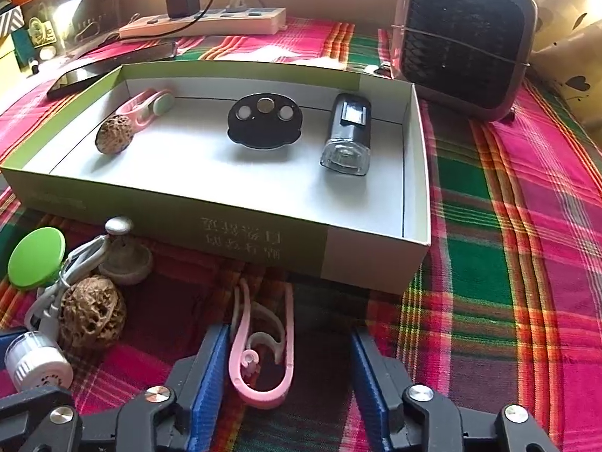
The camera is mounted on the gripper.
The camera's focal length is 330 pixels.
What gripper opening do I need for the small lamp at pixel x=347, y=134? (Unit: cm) about 2.2 cm
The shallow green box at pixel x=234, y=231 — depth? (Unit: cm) about 13.0 cm
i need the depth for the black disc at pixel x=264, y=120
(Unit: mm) about 191 mm
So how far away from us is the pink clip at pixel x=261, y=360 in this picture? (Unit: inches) about 4.8 in
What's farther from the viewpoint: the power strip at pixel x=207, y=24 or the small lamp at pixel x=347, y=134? the power strip
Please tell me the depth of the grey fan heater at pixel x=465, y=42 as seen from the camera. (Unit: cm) about 19.3 cm
